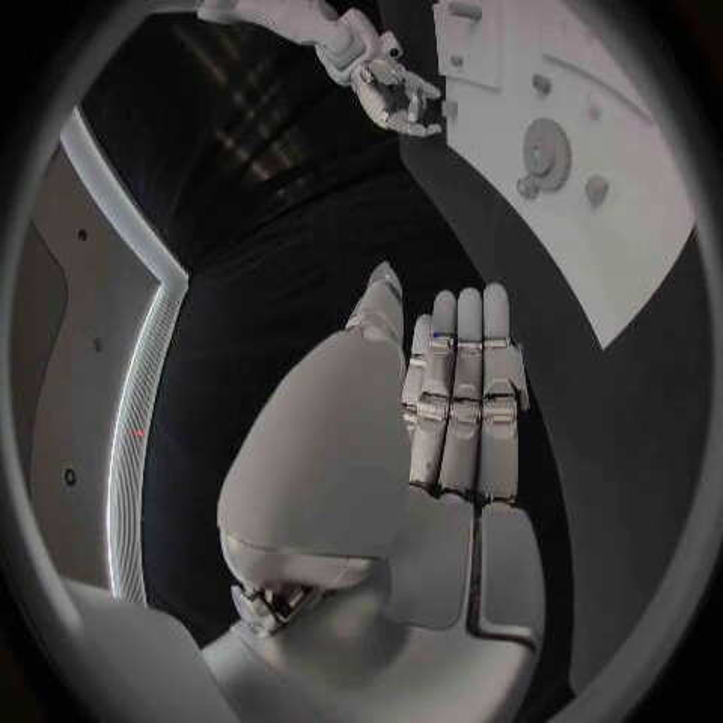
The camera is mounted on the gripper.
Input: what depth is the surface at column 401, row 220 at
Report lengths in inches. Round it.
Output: 40 in
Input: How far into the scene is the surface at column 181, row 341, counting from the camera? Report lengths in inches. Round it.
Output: 43 in
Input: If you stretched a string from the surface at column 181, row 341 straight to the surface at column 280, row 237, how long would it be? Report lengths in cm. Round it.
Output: 92 cm
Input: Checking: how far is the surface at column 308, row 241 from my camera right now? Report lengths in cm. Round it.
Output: 114 cm
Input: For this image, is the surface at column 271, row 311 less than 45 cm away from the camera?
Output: nope
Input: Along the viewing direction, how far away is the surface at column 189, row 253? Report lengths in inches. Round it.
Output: 56 in
